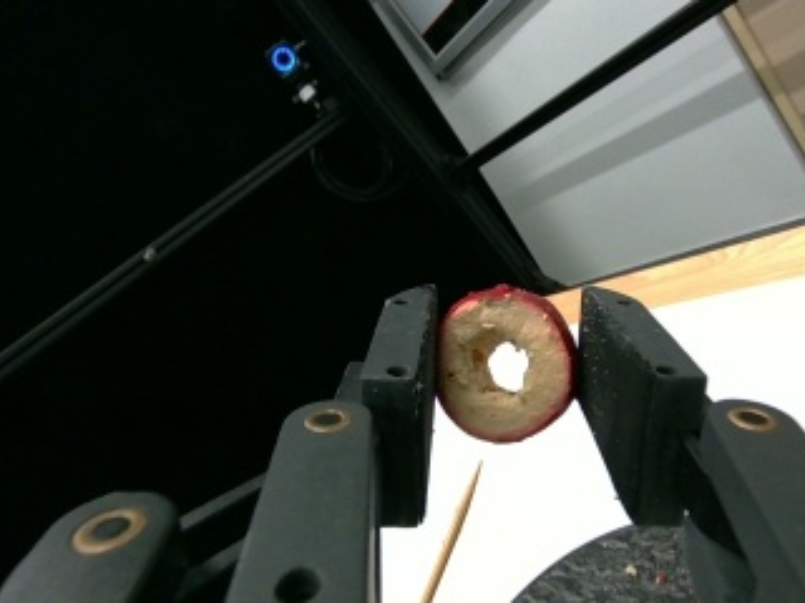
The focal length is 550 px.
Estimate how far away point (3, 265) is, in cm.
102.3
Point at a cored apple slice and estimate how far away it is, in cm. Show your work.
Position in the image: (501, 315)
Edge pixels: (506, 285), (506, 440)
Apparent span = 440 - 285 = 155 px
Real span: about 3.2 cm
Depth = focal length * real span / apparent span = 550 * 3.2 / 155 = 11.4 cm
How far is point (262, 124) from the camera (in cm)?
141.1
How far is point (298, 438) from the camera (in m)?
0.067
